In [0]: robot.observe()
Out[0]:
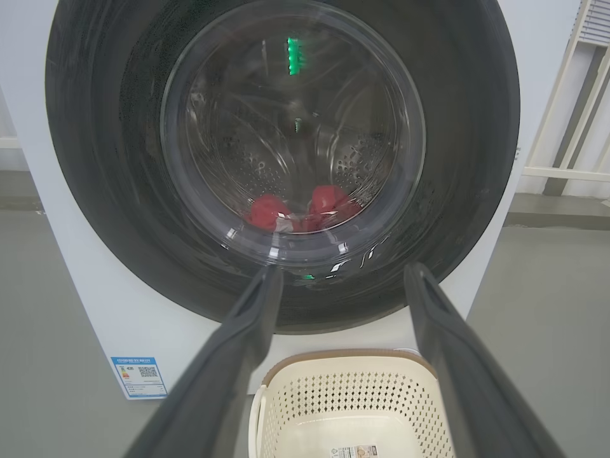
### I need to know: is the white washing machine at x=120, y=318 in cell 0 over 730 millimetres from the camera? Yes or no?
no

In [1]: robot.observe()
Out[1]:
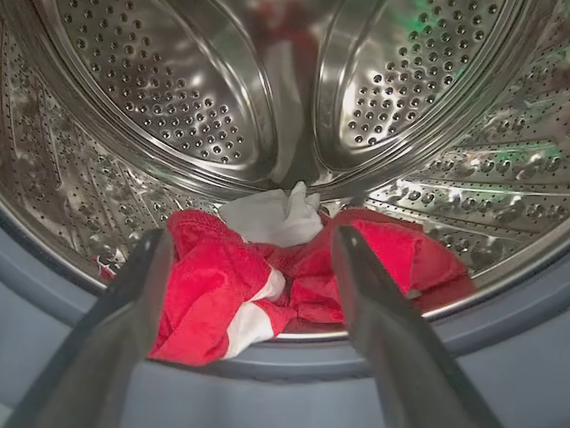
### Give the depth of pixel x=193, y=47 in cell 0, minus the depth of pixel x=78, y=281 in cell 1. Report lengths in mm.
115 millimetres

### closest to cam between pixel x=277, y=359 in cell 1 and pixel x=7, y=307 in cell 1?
pixel x=7, y=307 in cell 1

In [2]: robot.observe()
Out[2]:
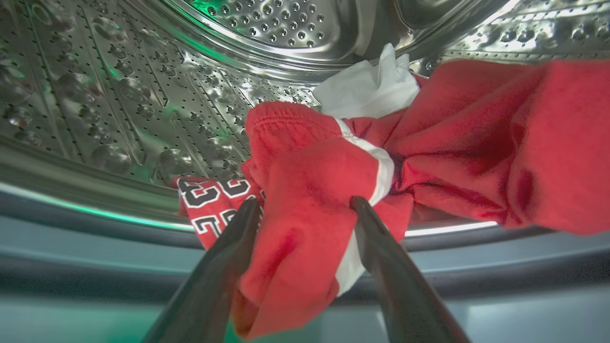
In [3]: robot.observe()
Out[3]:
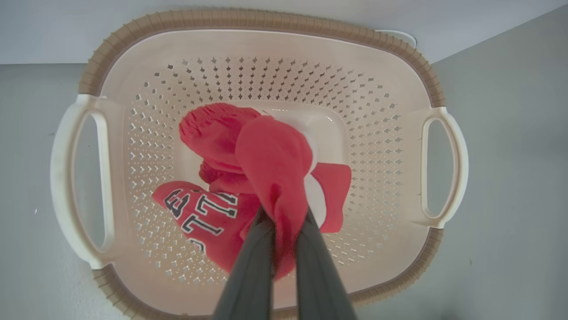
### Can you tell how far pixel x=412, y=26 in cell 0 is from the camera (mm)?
288 millimetres

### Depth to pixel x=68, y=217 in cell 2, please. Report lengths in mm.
99 millimetres

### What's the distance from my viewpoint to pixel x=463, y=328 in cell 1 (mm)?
212 millimetres

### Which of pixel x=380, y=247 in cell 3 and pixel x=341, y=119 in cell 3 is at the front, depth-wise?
pixel x=380, y=247 in cell 3

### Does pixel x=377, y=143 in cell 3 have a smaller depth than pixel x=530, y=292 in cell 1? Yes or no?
no

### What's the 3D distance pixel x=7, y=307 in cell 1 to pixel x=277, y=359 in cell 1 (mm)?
141 millimetres

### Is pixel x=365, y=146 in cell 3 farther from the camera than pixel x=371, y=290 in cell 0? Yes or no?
no

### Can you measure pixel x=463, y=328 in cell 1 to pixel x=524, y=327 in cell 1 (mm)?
28 millimetres

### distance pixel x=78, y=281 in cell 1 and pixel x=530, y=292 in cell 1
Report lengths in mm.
228 millimetres

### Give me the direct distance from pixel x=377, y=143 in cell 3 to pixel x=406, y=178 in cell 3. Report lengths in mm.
46 millimetres

